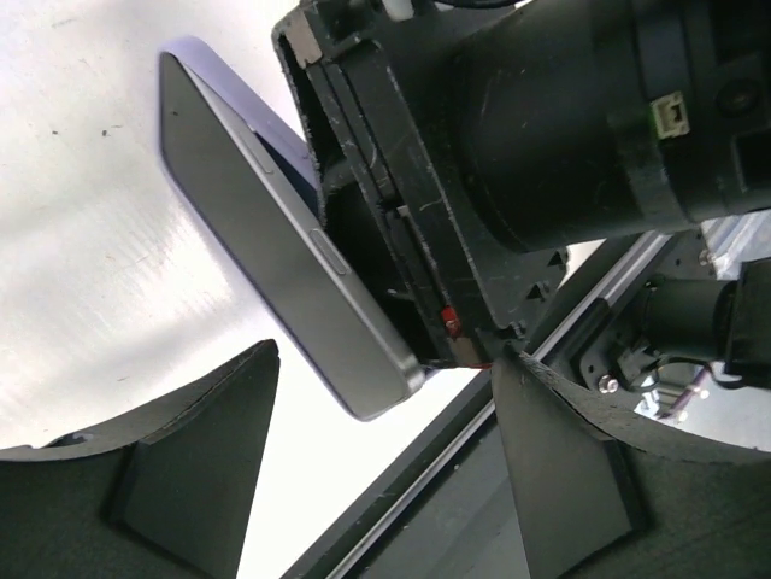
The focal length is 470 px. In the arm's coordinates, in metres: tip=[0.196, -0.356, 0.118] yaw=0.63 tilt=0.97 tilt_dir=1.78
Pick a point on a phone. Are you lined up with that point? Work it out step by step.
Phone: pixel (218, 163)
Going straight down, the gripper lands at: (383, 351)
Error right in the image ≈ -0.041 m
Error up in the image ≈ 0.064 m
Image right, in the arm's axes = (cos(yaw), sin(yaw)) = (cos(0.63), sin(0.63)) = (0.808, 0.589)
Image up, in the arm's axes = (-sin(yaw), cos(yaw)) = (-0.589, 0.808)
Move = error right * image right + error up * image up = -0.041 * (0.808, 0.589) + 0.064 * (-0.589, 0.808) = (-0.071, 0.028) m
Goal = tip + move = (0.196, -0.356) + (-0.071, 0.028) = (0.125, -0.328) m
Distance to move = sqrt((-0.071)^2 + 0.028^2) = 0.076 m
Lined up (within 0.02 m)? 0.076 >= 0.02, so no
